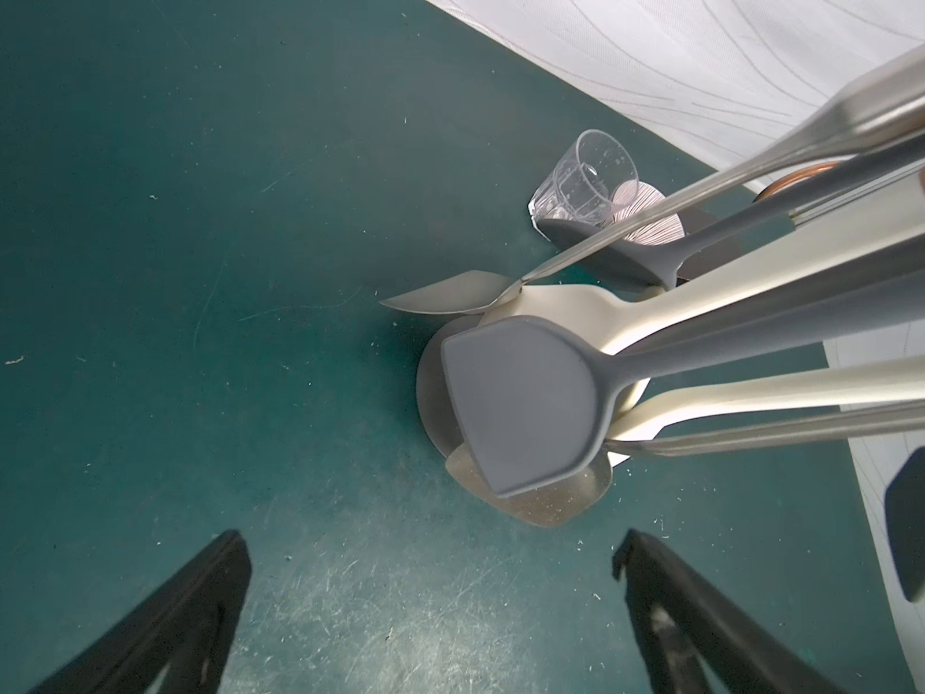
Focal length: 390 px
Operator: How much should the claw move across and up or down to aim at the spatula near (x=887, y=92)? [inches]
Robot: The sideways and vertical offset from the gripper's axis to the spatula near (x=887, y=92) is 4.9 inches to the right and 3.8 inches up.
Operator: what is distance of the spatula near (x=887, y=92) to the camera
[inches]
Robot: In camera coordinates, the spatula near (x=887, y=92) has a depth of 4.2 inches.
